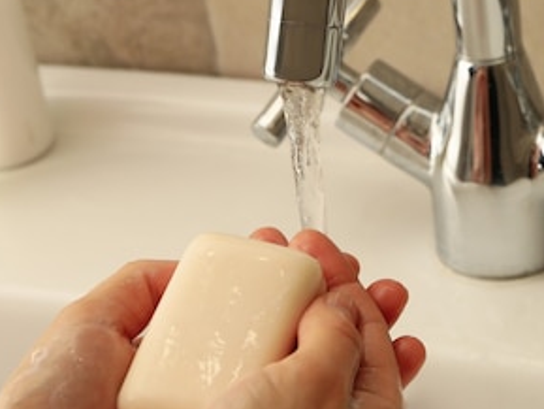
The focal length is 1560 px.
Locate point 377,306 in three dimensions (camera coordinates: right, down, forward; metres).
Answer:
(0.04, 0.04, 0.63)

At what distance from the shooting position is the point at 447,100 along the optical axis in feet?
2.33

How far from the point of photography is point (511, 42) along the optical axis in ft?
2.25

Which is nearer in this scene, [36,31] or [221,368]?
[221,368]

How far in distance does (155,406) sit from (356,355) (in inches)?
3.2

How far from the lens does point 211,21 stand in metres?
0.88

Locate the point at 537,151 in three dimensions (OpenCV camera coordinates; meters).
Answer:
(0.12, -0.02, 0.70)

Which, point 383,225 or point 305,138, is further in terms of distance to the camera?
point 383,225

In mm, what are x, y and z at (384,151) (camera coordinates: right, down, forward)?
(53, -25, 733)

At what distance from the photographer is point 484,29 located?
0.68 metres

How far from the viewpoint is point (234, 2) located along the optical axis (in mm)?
864

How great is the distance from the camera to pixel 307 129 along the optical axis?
25.7 inches

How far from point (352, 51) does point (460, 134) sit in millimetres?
154

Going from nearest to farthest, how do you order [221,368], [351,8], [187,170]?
[221,368]
[351,8]
[187,170]

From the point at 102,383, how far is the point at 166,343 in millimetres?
30

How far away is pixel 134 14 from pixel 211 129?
0.08 metres

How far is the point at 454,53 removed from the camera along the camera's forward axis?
0.77 metres

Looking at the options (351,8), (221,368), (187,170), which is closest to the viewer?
(221,368)

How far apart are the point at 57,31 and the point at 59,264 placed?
0.18 meters

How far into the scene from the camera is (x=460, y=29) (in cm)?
69

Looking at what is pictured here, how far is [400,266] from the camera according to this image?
0.75 meters

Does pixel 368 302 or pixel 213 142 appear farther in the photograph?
pixel 213 142

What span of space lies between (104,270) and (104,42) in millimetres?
182
